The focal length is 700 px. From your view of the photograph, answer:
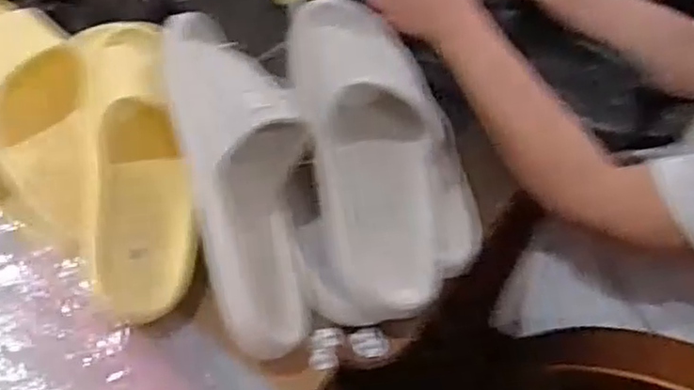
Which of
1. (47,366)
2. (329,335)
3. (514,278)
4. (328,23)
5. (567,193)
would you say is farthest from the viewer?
(514,278)

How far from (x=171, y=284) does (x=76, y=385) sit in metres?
0.101

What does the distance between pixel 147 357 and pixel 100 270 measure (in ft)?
0.234

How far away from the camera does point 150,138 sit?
0.504m

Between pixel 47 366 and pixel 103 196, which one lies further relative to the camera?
pixel 103 196

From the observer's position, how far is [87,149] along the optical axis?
0.500 metres

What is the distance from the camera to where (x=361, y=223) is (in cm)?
55.1

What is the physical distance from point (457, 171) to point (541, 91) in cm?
12.0

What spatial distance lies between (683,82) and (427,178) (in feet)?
1.609

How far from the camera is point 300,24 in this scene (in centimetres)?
62.4

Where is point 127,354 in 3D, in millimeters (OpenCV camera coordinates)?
(-148, 107, 463)

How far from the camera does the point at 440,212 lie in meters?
0.611

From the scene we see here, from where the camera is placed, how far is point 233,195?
1.587 feet

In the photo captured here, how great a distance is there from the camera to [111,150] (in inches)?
19.57

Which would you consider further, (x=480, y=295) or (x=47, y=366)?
(x=480, y=295)

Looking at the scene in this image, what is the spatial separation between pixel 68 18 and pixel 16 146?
0.997 feet

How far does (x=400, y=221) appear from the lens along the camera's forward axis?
0.568 m

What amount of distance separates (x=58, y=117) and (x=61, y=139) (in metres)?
0.020

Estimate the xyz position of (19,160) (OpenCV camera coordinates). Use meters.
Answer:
(-0.254, -0.026, 0.509)

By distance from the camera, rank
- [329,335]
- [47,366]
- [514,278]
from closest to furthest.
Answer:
[47,366] → [329,335] → [514,278]

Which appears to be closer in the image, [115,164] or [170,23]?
[115,164]

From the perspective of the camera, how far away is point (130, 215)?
1.640 feet

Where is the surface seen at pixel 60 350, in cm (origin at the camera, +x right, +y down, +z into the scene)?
(-18.8, 10.2, 44.4)
